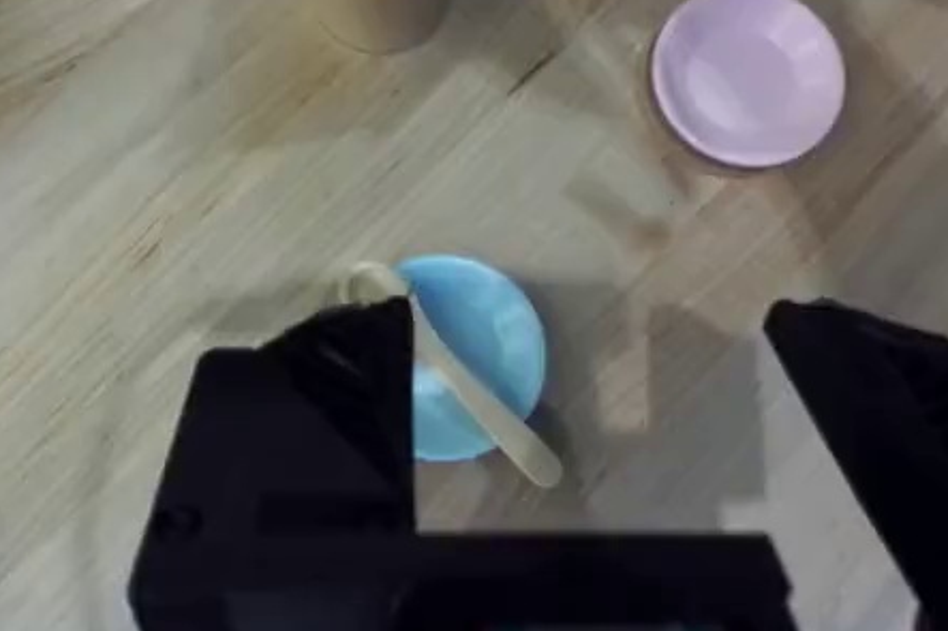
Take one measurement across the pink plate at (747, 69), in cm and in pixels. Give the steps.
Actual span ≈ 7.9 cm
Opposite edges: (653, 75), (844, 75)
Span in the image = 844 - 653 = 191 px
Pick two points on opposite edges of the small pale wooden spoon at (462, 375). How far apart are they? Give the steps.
Actual span ≈ 10.7 cm
Opposite edges: (351, 270), (561, 468)
Span in the image = √((561 - 351)² + (468 - 270)²) = 289 px
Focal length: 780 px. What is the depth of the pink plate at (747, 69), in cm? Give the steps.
Depth = focal length × actual span / span in the image = 780 × 7.9 / 191 = 32.3 cm
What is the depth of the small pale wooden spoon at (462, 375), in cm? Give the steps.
Depth = focal length × actual span / span in the image = 780 × 10.7 / 289 = 28.9 cm
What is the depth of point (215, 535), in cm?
11.5
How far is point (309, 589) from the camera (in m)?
0.104
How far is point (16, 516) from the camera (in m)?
0.296
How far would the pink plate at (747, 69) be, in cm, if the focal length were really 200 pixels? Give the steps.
Depth = focal length × actual span / span in the image = 200 × 7.9 / 191 = 8.3 cm
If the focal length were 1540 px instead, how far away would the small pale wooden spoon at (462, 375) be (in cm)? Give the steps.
Depth = focal length × actual span / span in the image = 1540 × 10.7 / 289 = 57.0 cm
